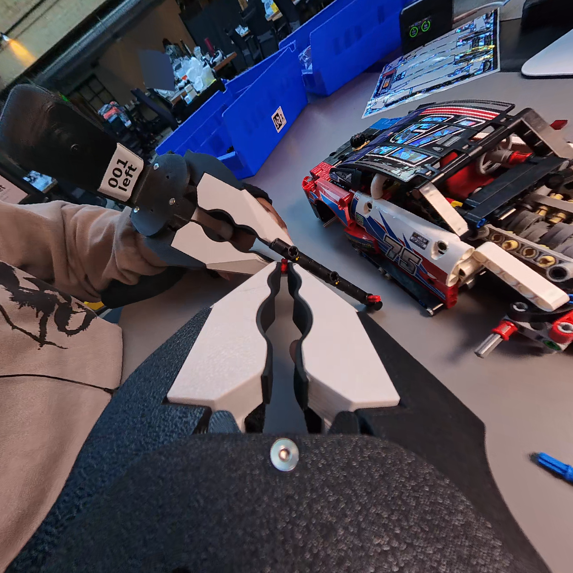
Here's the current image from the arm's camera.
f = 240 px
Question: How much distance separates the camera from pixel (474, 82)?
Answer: 28.8 cm

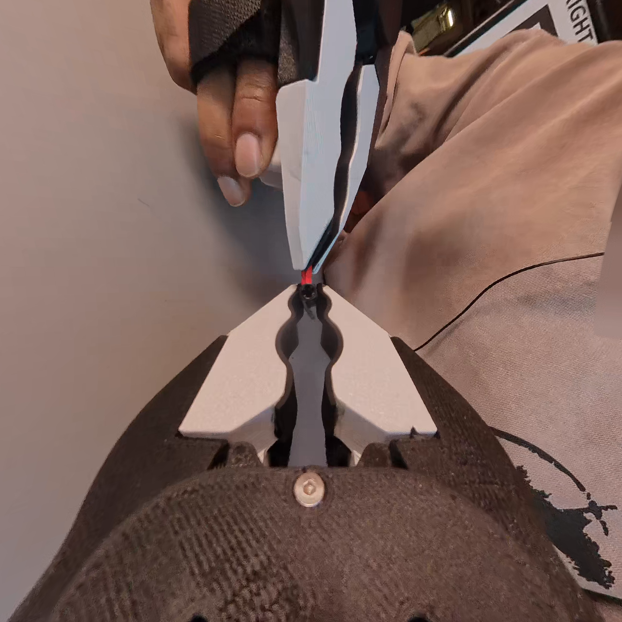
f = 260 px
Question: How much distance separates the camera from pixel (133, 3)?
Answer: 17.4 cm

